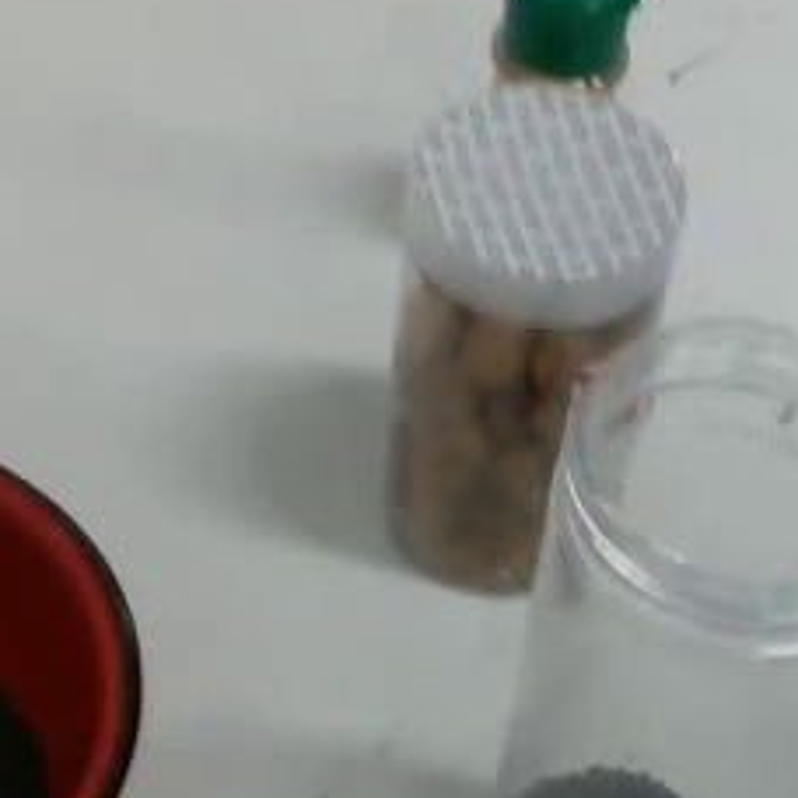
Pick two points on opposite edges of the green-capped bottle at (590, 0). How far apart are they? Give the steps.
Physical span ≈ 3.5 cm
Edges: (505, 0), (642, 0)
Apparent span = 642 - 505 = 137 px
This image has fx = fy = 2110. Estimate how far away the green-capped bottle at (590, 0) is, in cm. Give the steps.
Depth = focal length * physical span / apparent span = 2110 * 3.5 / 137 = 53.9 cm
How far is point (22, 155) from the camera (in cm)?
63.6
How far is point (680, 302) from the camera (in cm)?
62.5
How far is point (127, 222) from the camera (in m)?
0.624
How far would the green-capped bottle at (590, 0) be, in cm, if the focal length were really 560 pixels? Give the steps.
Depth = focal length * physical span / apparent span = 560 * 3.5 / 137 = 14.3 cm
